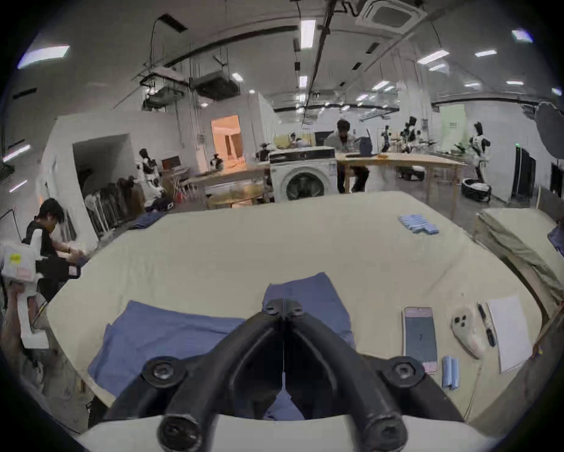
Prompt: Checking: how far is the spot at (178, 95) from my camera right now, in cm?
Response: About 406.7 cm.

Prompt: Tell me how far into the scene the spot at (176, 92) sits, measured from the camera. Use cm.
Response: Maybe 391.1 cm.

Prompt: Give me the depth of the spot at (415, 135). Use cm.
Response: Approximately 283.3 cm.

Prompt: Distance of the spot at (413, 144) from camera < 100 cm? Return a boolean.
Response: false

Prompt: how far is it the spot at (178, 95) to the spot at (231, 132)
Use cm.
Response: It comes to 249.2 cm.

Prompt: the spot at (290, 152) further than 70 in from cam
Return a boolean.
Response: false

